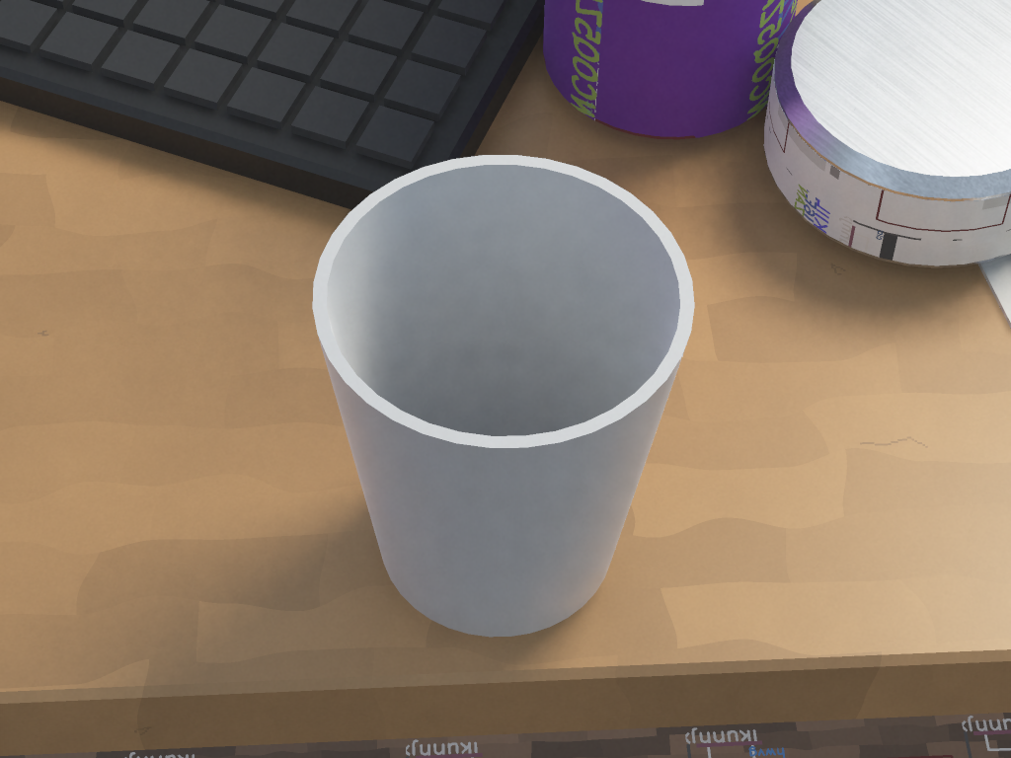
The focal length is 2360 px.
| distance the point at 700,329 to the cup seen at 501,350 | 7.3 cm |
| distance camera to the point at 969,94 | 61.7 cm |
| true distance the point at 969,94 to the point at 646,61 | 8.5 cm |
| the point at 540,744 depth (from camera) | 134.9 cm |
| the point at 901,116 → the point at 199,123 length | 18.7 cm |
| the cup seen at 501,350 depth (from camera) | 56.2 cm |
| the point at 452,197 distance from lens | 52.7 cm |
